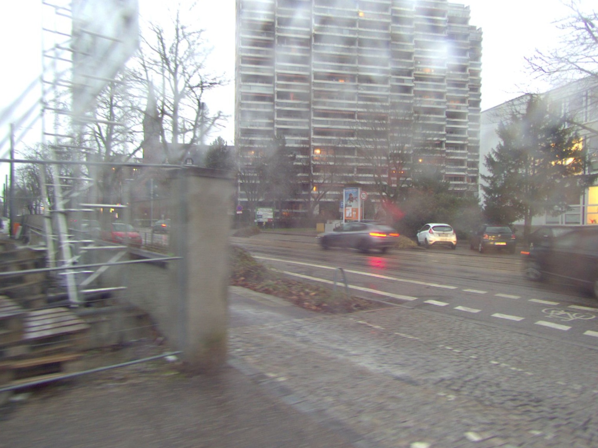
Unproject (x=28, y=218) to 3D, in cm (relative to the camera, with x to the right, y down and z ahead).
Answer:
(-1911, -38, 2614)

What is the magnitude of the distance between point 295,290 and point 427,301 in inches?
112

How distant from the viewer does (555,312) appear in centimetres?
737

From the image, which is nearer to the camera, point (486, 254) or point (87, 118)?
point (87, 118)

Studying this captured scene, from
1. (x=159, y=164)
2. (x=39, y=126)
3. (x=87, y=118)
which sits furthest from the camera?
(x=159, y=164)

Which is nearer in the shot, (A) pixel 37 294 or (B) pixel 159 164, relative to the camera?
(A) pixel 37 294

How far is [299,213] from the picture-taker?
5949cm

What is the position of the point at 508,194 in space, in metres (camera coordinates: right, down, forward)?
(13.68, -1.83, 26.01)

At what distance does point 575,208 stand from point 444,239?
14.9 metres

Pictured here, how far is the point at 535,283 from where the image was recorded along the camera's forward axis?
10.2m

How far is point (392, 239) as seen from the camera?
61.1 feet

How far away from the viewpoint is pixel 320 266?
43.2 ft

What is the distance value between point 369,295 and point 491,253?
13.5m

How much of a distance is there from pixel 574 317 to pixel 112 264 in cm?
804

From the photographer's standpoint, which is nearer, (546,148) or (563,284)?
(563,284)

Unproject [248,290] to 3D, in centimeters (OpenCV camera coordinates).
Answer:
(-114, 142, 851)

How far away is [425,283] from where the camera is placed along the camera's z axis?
1020 cm

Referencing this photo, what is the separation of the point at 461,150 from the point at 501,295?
7044 centimetres

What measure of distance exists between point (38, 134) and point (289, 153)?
54097mm

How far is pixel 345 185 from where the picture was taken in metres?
29.4

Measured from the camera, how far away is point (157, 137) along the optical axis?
1596 centimetres

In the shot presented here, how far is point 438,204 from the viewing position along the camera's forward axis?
31926mm

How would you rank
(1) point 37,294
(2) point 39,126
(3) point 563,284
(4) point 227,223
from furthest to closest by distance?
(4) point 227,223 > (3) point 563,284 > (2) point 39,126 > (1) point 37,294
